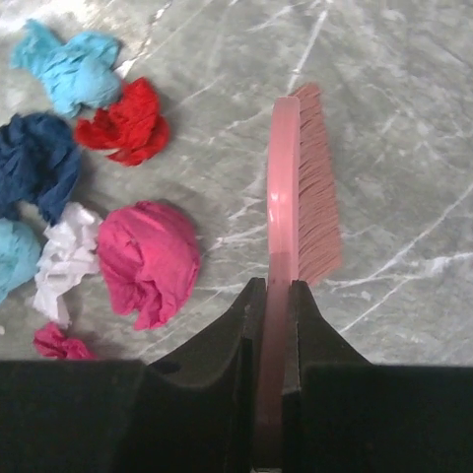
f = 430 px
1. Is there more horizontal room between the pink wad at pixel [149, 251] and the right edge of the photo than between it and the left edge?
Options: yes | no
yes
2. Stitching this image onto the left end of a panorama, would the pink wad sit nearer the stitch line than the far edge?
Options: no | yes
no
